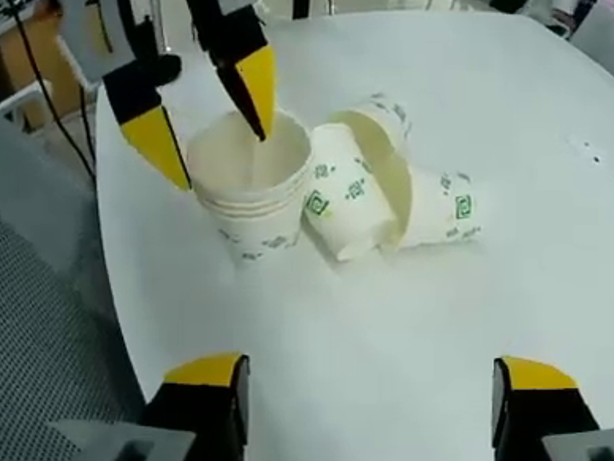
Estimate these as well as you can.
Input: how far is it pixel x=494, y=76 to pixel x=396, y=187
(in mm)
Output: 401
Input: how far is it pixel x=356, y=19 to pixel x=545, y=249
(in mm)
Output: 524
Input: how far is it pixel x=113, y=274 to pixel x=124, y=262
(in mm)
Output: 15
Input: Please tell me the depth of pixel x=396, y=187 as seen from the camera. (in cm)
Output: 22.8
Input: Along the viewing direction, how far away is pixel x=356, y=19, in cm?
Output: 53.5
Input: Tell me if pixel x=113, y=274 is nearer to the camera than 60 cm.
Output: yep
